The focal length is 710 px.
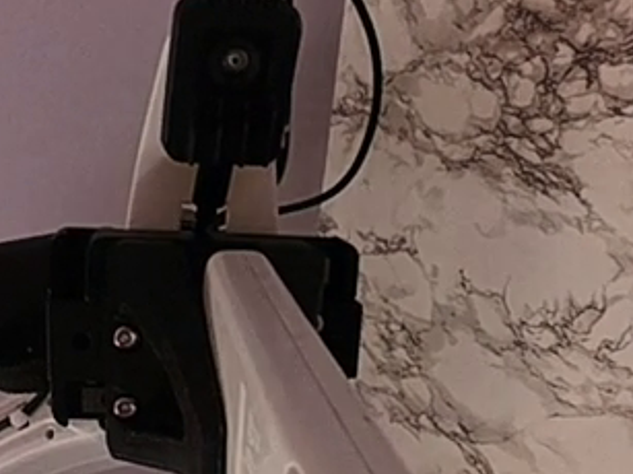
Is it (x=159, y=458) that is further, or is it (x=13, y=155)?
(x=13, y=155)

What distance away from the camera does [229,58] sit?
0.637 ft

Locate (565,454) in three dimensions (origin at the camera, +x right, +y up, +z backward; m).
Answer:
(0.162, -0.144, -0.434)

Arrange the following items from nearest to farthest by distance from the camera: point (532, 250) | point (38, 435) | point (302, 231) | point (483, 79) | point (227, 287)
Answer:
point (227, 287) < point (38, 435) < point (532, 250) < point (483, 79) < point (302, 231)

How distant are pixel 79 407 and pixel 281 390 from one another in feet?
0.423

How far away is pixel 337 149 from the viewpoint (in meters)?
0.736

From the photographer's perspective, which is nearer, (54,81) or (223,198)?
(223,198)

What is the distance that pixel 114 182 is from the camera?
73.3cm

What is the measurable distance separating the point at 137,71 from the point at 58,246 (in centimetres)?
55.6

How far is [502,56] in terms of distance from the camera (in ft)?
1.670

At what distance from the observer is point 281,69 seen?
0.652 ft

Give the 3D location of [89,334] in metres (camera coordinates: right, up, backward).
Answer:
(-0.070, -0.030, -0.209)

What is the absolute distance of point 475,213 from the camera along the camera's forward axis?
532mm

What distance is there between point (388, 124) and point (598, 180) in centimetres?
25.9

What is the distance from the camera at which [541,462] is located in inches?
17.83

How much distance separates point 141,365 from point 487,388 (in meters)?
0.368

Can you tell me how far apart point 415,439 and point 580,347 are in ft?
0.672

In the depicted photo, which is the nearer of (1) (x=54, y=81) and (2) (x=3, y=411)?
(2) (x=3, y=411)

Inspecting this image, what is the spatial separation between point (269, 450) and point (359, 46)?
0.642 metres

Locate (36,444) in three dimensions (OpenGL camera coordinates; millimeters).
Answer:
(-151, -111, -353)

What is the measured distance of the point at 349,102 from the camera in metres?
0.718

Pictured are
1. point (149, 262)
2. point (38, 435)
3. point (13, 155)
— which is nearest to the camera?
point (149, 262)

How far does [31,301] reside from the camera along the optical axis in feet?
0.892
